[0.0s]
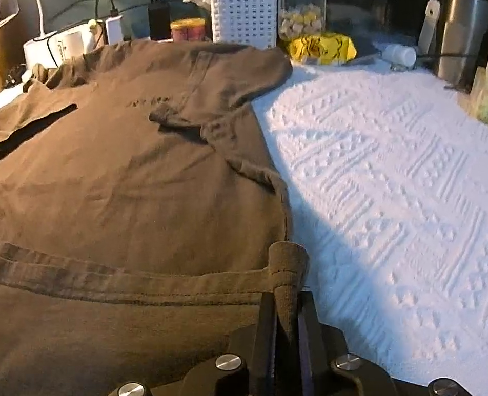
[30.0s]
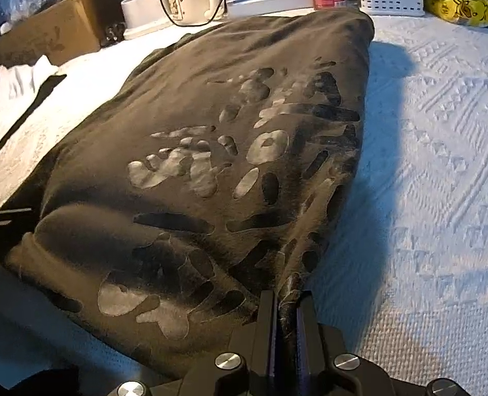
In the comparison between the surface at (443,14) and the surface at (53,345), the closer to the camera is the surface at (53,345).
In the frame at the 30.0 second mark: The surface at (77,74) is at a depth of 44.4 cm.
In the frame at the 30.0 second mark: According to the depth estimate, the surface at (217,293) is 12.5 cm from the camera.
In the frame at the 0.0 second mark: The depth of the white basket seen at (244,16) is 40.6 cm.
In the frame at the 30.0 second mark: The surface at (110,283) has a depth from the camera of 13.7 cm.
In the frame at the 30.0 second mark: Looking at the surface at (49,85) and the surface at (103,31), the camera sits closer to the surface at (49,85).
